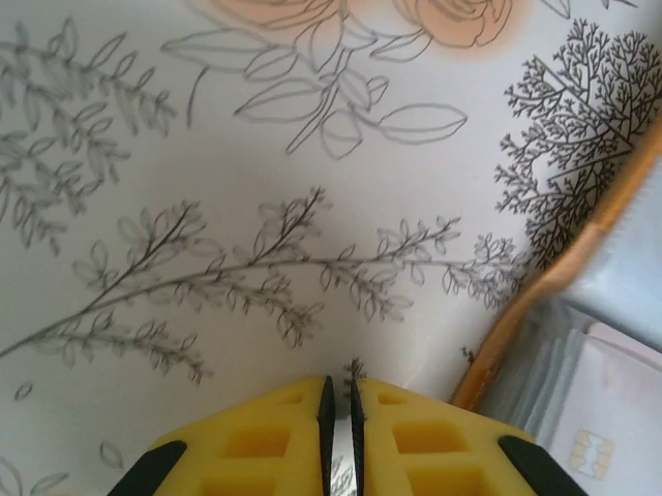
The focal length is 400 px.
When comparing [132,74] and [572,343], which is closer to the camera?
[132,74]

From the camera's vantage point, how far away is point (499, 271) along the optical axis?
0.325 ft

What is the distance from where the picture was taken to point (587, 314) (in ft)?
0.342

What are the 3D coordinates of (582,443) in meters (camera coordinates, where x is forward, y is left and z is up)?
(0.100, -0.062, -0.049)

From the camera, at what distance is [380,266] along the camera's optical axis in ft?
0.302

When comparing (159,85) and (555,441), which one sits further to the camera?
(555,441)

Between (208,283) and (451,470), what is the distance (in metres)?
0.057

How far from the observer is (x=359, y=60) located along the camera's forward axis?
8.4cm

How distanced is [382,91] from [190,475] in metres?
0.078

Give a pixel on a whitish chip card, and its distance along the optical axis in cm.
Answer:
[605, 424], 10.1 cm

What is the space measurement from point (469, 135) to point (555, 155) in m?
0.024

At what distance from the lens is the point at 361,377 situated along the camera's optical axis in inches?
3.76

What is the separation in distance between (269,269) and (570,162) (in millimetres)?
78

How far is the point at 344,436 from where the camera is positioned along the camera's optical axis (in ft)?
0.319

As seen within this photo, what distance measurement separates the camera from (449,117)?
9.0cm

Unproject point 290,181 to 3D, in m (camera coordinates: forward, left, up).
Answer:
(0.085, 0.009, 0.014)

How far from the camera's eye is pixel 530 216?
0.323 ft

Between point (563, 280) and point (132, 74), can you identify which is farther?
point (563, 280)
